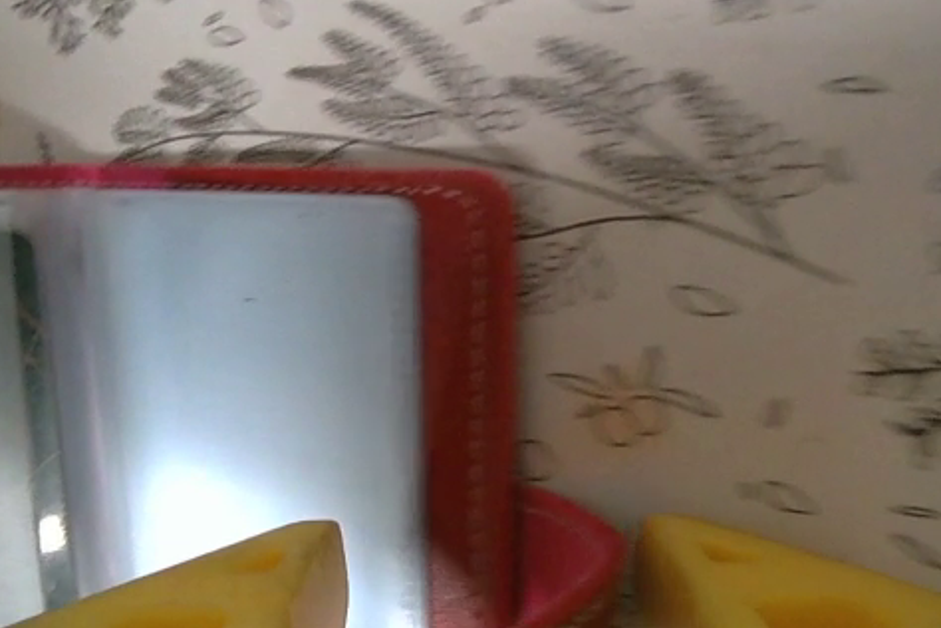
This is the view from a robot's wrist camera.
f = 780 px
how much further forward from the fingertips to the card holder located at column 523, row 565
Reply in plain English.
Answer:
For the fingertips to be even with the card holder located at column 523, row 565, the arm must advance 0.6cm.
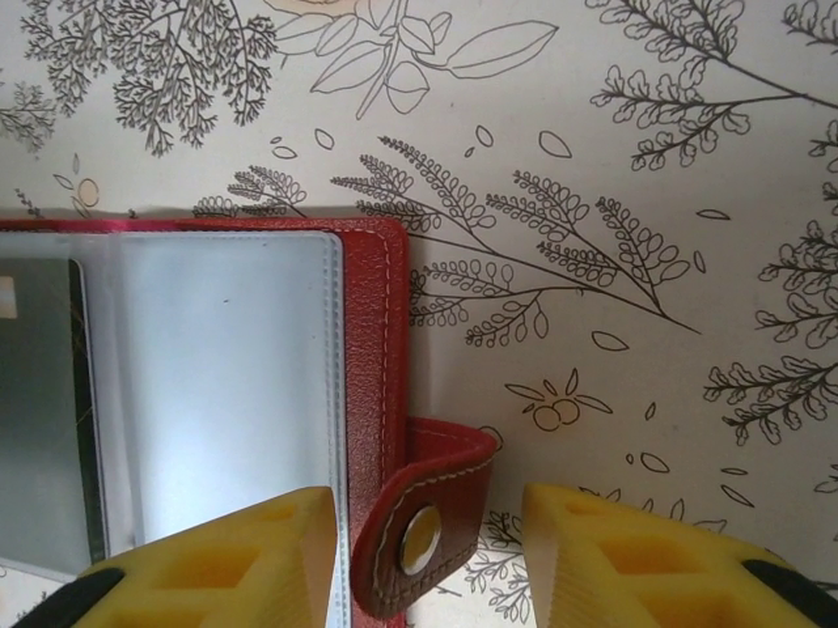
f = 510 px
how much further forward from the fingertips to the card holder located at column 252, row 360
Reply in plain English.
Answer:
For the fingertips to be even with the card holder located at column 252, row 360, the arm must advance 3.0cm.
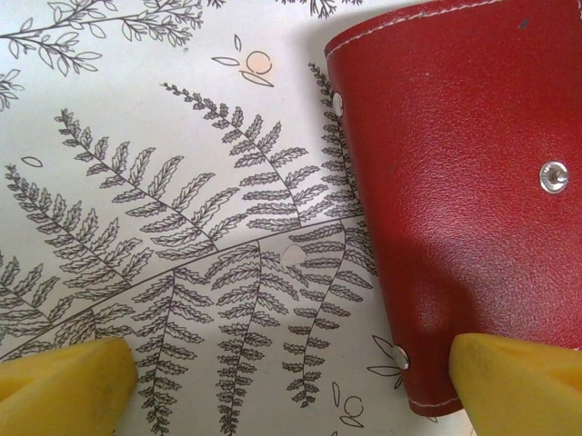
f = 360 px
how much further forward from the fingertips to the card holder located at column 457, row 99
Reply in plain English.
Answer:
For the fingertips to be even with the card holder located at column 457, row 99, the arm must advance 2.6cm.
